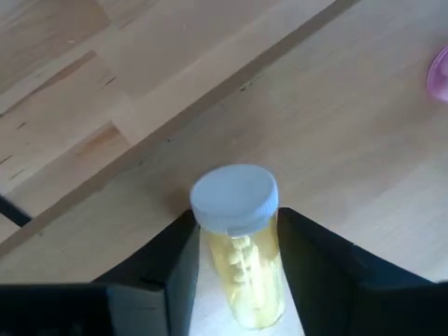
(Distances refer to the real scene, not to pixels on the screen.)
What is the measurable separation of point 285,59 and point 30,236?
0.324 ft

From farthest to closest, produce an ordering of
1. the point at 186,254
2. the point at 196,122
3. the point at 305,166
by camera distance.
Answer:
the point at 305,166, the point at 196,122, the point at 186,254

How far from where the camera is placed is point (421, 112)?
0.394 feet

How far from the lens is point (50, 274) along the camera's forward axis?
0.102 meters

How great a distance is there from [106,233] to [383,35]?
4.47 inches

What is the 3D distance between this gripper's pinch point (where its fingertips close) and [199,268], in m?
0.032

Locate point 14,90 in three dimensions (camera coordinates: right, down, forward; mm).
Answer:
(-144, -54, 201)

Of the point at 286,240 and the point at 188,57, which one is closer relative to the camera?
the point at 286,240

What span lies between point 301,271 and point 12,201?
24.6 cm

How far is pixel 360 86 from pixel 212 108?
0.053 meters

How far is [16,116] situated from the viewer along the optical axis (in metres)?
0.209

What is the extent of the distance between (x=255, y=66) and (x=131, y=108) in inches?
6.21

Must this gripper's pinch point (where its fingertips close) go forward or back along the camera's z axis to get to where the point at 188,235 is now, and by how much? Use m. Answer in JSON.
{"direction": "back", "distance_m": 0.030}

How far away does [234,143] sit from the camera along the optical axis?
101 millimetres

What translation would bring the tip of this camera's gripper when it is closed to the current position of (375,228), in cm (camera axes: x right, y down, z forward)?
(6.5, 1.0, 3.6)

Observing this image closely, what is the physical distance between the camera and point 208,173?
10.3cm

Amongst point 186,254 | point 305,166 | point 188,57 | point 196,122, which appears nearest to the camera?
point 186,254

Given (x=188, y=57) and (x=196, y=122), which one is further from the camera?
(x=188, y=57)

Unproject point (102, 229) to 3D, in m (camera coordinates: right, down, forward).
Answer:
(-0.041, 0.021, 0.101)

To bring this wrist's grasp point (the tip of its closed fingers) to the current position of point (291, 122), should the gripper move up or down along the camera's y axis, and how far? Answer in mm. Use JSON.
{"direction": "up", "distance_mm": 34}

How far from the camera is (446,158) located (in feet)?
0.451

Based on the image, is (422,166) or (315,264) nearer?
(315,264)

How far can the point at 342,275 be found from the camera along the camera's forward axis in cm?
6.4

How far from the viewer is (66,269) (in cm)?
10.3

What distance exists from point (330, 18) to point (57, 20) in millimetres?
178

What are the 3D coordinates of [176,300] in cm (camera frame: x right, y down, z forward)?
(-1.0, 2.8, 6.4)

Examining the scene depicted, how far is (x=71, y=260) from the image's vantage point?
0.102 m
